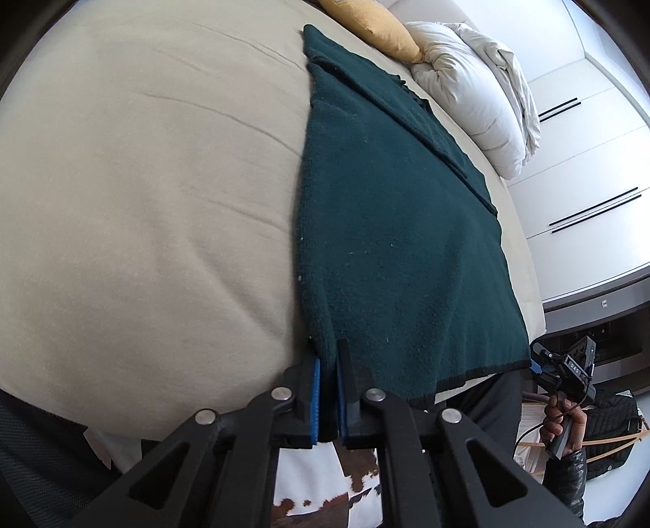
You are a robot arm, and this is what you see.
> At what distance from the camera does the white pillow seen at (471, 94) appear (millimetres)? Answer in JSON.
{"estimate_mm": 470}
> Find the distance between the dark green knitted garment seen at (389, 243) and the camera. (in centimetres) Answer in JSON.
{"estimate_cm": 17.3}
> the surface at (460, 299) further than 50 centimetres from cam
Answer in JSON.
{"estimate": false}
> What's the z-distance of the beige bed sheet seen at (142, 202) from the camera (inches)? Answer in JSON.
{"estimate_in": 3.3}
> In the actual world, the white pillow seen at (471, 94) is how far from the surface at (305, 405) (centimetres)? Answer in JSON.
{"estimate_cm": 81.7}
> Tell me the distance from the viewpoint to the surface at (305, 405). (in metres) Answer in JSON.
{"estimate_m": 0.073}
